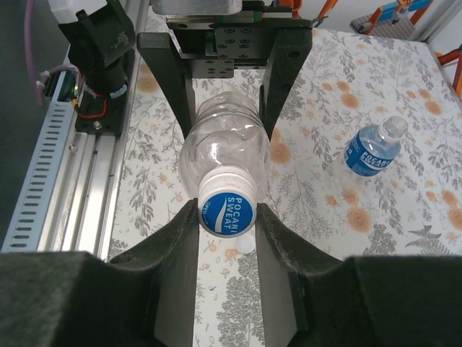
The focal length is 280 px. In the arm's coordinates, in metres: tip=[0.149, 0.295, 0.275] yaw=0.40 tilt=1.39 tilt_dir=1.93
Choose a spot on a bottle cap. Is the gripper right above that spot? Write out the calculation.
Bottle cap: pixel (227, 199)
Where the gripper would land: (229, 208)
Offset right in the picture ≈ -0.004 m
Offset up in the picture ≈ -0.002 m
Picture right, in the arm's axes = (cos(yaw), sin(yaw)) = (cos(0.40), sin(0.40)) = (0.921, 0.389)
Picture up, in the arm's axes = (-sin(yaw), cos(yaw)) = (-0.389, 0.921)
Move = offset right · picture right + offset up · picture up = -0.004 · (0.921, 0.389) + (-0.002) · (-0.389, 0.921) = (-0.003, -0.003) m
New position = tip + move = (0.149, 0.295) + (-0.003, -0.003) = (0.146, 0.292) m
Length of the move = √((-0.003)² + (-0.003)²) = 0.004 m
Lined up (within 0.02 m)? 0.004 < 0.02, so yes
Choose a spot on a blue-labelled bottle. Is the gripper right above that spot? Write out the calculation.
Blue-labelled bottle: pixel (371, 151)
Where the gripper would land: (229, 208)
Offset right in the picture ≈ 0.216 m
Offset up in the picture ≈ 0.155 m
Picture right, in the arm's axes = (cos(yaw), sin(yaw)) = (cos(0.40), sin(0.40)) = (0.921, 0.389)
Picture up, in the arm's axes = (-sin(yaw), cos(yaw)) = (-0.389, 0.921)
Move = offset right · picture right + offset up · picture up = 0.216 · (0.921, 0.389) + 0.155 · (-0.389, 0.921) = (0.139, 0.227) m
New position = tip + move = (0.149, 0.295) + (0.139, 0.227) = (0.288, 0.522) m
Length of the move = √(0.139² + 0.227²) = 0.266 m
Lined up (within 0.02 m)? 0.266 ≥ 0.02, so no
